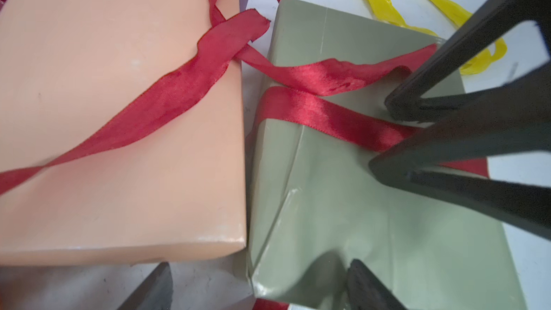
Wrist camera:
Lining up with the olive green paper-wrapped box @ x=326, y=217 — what's the left/right and up/down move for the gripper? Reply in plain English. -> 1.6 in right and 0.2 in up to line up with the olive green paper-wrapped box @ x=326, y=217.
Operator check: the shiny red ribbon @ x=326, y=77 left or right of TCP? Reply in plain English. -> Looks like right.
Which vertical way does the arm shift, in its camera's picture, to aim straight at the shiny red ribbon @ x=326, y=77? Reply in plain English. -> Needs to go up.
Along the gripper's forward direction, how far do the fingertips have left to the shiny red ribbon @ x=326, y=77? Reply in plain English. -> It's 2.6 in.
Along the line the hand is pointing, how far ahead of the fingertips does the olive green paper-wrapped box @ x=326, y=217 lie? Reply in plain English. -> Approximately 0.7 in.
